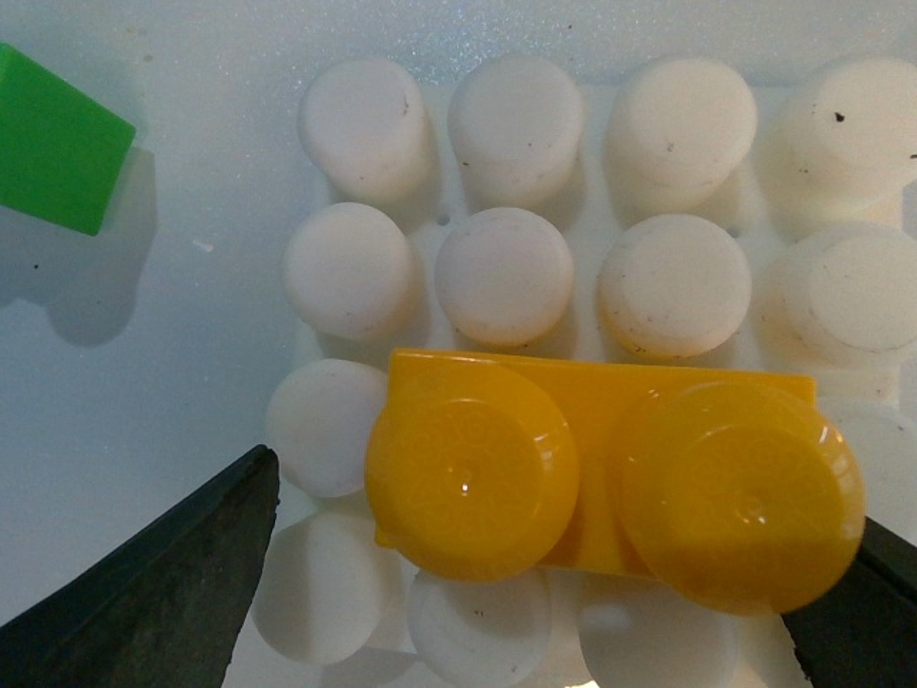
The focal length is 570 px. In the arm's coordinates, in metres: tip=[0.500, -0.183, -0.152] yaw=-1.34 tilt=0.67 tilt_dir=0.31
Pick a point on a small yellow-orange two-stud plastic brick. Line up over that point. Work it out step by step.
Small yellow-orange two-stud plastic brick: at (609, 482)
Where the gripper would land: (507, 471)
Offset right in the image ≈ 0.014 m
Offset up in the image ≈ 0.001 m
Image right, in the arm's axes = (cos(yaw), sin(yaw)) = (cos(-1.34), sin(-1.34)) = (0.229, -0.973)
Image up, in the arm's axes = (-sin(yaw), cos(yaw)) = (0.973, 0.229)
Move = offset right × image right + offset up × image up = 0.014 × (0.229, -0.973) + 0.001 × (0.973, 0.229) = (0.004, -0.013) m
Goal = tip + move = (0.500, -0.183) + (0.004, -0.013) = (0.504, -0.196) m
Distance to move = √(0.004² + (-0.013)²) = 0.014 m
Lined up already (within 0.02 m)? 0.014 < 0.02, so yes
